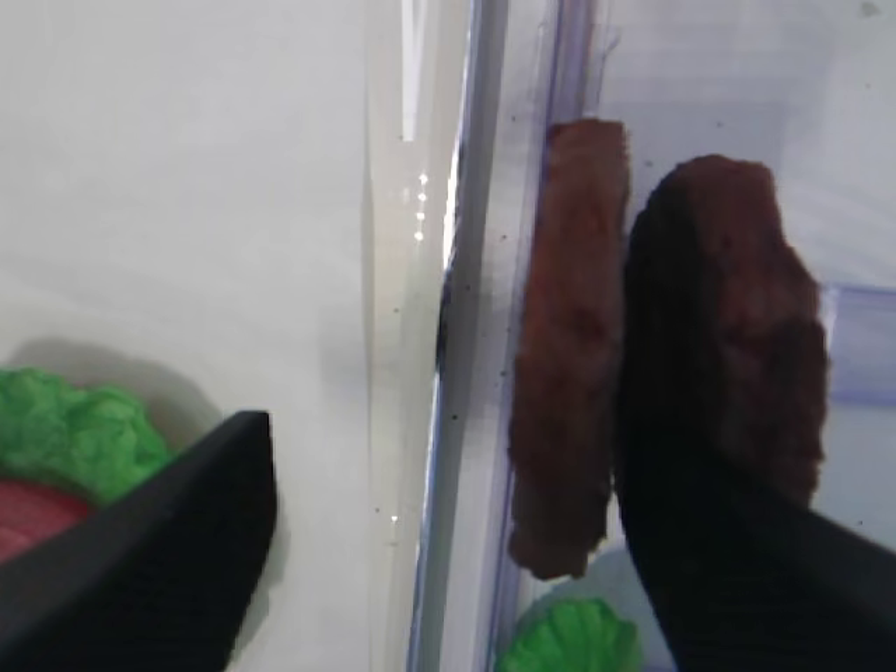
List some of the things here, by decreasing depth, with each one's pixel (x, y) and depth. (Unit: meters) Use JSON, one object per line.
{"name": "green lettuce", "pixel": [573, 636], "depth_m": 0.197}
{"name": "green lettuce", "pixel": [97, 444], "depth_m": 0.185}
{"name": "clear plastic container", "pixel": [805, 90], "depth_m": 0.182}
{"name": "red tomato", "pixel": [31, 515], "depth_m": 0.180}

